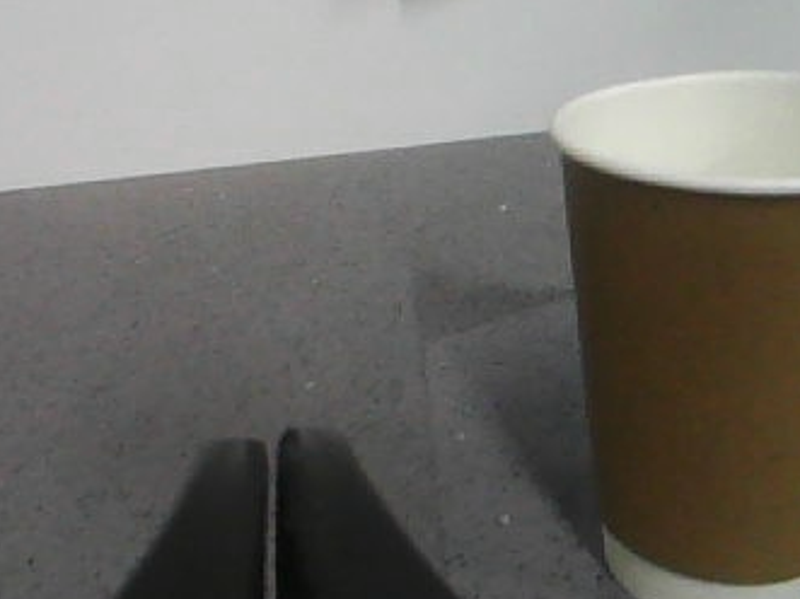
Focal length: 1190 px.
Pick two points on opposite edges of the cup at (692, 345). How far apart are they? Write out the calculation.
Actual size: about 14.7 cm
Opposite edges: (632, 592), (761, 71)
Size in pixels = sqrt((761 - 632)^2 + (592 - 71)^2) = 537 px
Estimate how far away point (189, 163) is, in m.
0.70
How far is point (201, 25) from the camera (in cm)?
66.9
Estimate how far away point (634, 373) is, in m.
0.30
